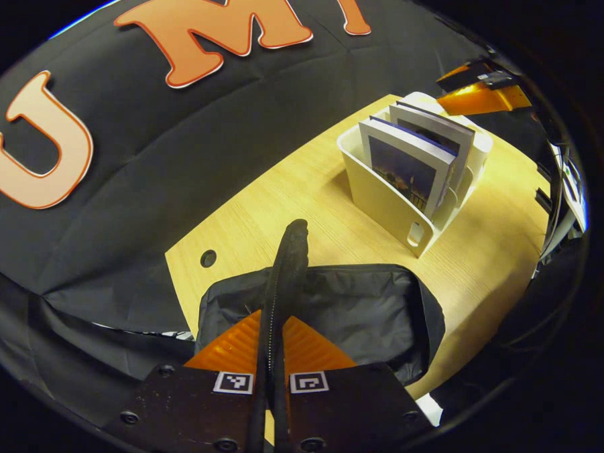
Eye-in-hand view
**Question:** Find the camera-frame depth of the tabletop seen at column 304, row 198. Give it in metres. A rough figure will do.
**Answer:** 0.56 m.

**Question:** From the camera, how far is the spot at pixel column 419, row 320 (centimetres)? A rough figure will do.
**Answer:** 29 cm.

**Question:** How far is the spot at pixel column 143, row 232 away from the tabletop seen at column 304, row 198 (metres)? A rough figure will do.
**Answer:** 0.46 m.

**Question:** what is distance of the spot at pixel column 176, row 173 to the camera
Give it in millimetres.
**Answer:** 427 mm.

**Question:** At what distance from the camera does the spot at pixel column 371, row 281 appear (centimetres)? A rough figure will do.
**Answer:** 35 cm.

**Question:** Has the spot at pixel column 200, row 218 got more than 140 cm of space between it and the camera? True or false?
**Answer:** False.

